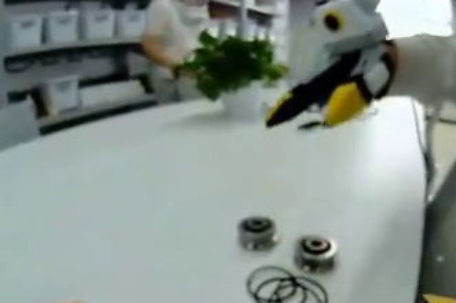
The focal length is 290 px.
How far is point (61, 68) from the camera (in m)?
2.180
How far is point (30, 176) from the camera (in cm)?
51.0
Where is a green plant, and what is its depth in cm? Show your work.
Pixel: (225, 65)
Opposite edges: (187, 72), (272, 48)
Apparent size = √((272 − 187)² + (72 − 48)²) = 88 px
Physical size ≈ 29.0 cm
Depth = focal length × physical size / apparent size = 290 × 29.0 / 88 = 95.6 cm
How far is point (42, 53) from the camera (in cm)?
167.4
